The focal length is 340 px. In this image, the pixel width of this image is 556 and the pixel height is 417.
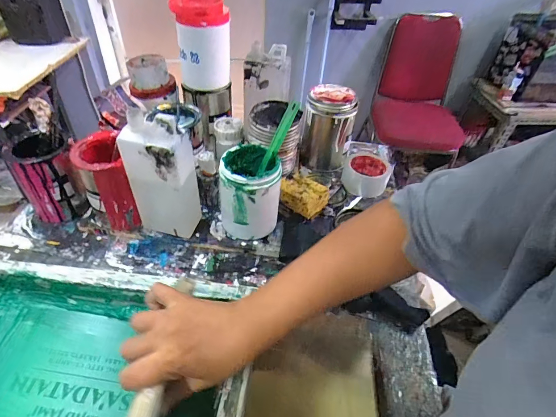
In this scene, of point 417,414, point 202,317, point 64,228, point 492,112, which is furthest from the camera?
point 492,112

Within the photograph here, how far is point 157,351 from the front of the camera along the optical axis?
307 millimetres

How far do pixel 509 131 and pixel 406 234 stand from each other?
73.93 inches

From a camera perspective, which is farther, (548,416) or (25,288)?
(25,288)

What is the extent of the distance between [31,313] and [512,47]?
2130mm

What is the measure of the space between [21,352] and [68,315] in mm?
68

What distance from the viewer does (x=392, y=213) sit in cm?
37.2

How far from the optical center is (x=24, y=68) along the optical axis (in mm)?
1566

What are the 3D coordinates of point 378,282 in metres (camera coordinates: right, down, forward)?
(0.109, 0.082, 0.378)

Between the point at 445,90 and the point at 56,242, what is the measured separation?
2362mm

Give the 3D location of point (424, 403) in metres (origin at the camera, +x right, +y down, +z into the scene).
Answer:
(0.182, 0.246, 0.440)

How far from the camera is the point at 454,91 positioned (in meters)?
2.200

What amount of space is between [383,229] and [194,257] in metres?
0.338

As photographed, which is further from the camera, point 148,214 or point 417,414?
point 148,214

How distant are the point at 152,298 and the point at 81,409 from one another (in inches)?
6.78

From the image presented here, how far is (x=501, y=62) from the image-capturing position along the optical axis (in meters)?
1.765

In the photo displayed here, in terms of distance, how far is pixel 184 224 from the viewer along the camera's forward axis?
22.26 inches

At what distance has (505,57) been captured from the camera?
1.742m

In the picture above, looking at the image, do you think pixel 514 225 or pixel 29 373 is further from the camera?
pixel 29 373

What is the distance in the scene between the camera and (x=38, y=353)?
0.422 meters

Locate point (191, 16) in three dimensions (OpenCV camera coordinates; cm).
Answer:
(-16.2, -35.6, 61.0)

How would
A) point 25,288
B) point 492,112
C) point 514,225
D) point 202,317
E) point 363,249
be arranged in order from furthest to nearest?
1. point 492,112
2. point 25,288
3. point 363,249
4. point 202,317
5. point 514,225

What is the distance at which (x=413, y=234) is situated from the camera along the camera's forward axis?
36.3 centimetres
